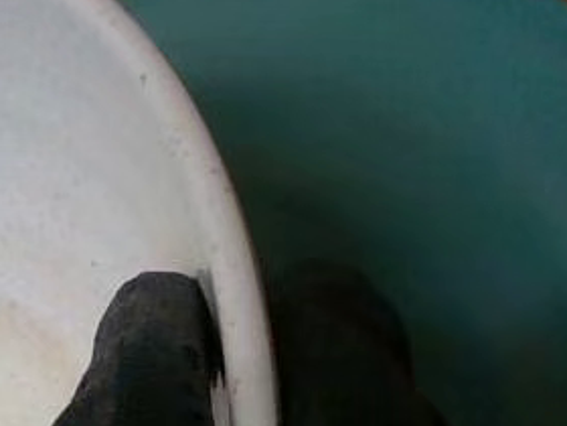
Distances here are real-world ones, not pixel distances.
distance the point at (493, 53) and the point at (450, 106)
11 mm
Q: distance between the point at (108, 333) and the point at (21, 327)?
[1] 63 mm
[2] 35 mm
1
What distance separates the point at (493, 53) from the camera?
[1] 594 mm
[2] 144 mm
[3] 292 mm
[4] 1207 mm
2
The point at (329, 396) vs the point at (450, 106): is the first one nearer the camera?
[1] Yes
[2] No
1
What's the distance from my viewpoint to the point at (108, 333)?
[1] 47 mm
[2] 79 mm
2
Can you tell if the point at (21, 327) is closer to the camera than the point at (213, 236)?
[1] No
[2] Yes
1
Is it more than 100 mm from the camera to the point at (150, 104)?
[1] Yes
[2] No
2
